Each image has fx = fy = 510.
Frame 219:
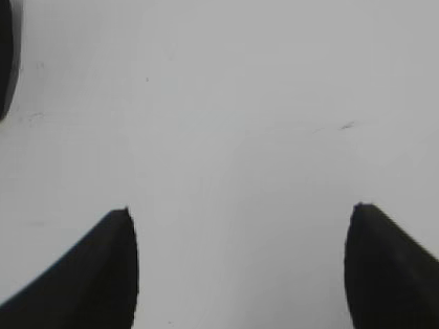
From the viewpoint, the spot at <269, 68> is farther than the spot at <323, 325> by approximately 10.5 cm.
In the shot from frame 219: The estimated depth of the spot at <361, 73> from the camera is 41.3 cm.
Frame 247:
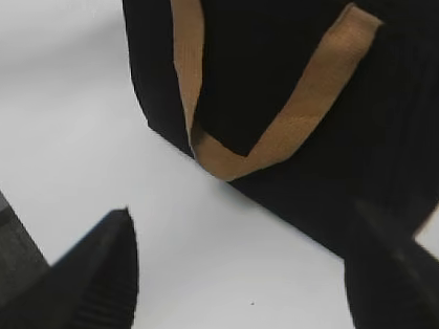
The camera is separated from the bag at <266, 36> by 32.4 cm.
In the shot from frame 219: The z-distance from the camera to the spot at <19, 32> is 47.2 cm.
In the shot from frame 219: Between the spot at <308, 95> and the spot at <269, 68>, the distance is 4.2 cm.
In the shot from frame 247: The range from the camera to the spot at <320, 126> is 32.5 cm.
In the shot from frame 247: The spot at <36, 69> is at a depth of 54.0 cm.
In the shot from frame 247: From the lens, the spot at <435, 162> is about 33.5 cm away.
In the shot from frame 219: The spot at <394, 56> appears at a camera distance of 41.9 cm.
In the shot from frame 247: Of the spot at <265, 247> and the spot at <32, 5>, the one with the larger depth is the spot at <32, 5>.
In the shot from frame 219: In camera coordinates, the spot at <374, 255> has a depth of 9.8 cm.
